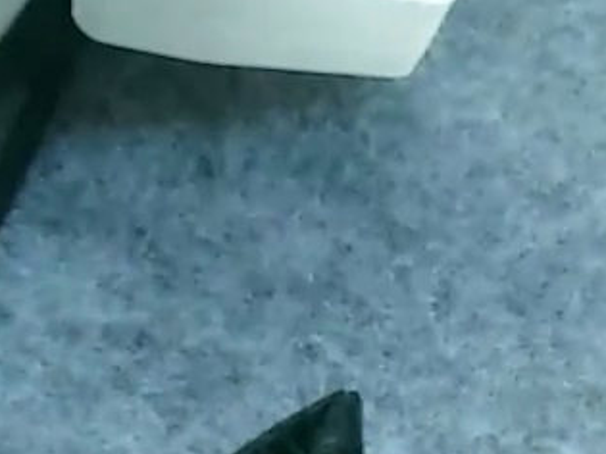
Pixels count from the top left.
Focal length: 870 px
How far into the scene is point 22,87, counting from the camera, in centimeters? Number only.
15
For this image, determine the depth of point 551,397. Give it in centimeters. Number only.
14
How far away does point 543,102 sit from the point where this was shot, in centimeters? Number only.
14
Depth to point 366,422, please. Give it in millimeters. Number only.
142
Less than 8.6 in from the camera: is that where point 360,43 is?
yep
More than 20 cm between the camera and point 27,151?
nope
